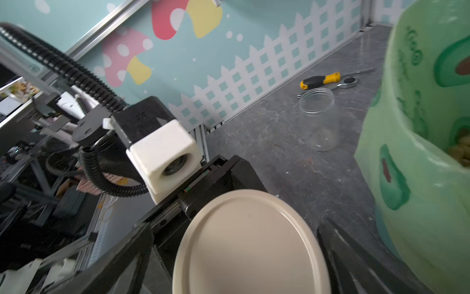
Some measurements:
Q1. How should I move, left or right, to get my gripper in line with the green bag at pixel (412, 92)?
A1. Pretty sure it's right.

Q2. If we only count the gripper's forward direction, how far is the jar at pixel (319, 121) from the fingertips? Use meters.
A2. About 0.248 m.

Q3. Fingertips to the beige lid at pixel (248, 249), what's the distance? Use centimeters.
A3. 1.1 cm away.

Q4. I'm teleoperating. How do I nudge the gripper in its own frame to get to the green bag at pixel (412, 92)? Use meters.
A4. It's 0.184 m to the right, 0.055 m up and 0.110 m forward in the gripper's frame.

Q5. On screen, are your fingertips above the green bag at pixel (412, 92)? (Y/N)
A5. N.

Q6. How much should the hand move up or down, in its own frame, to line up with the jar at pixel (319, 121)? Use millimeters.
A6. The TCP, moving up or down in the gripper's frame to center on the jar at pixel (319, 121), needs to go 24 mm down.

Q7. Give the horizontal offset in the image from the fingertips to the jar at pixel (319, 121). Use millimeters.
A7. My estimate is 172 mm to the right.

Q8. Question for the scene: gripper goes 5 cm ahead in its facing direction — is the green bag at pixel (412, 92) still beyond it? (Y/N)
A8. Y.

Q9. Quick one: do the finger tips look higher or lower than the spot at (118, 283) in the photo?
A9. The finger tips are higher in the photo.

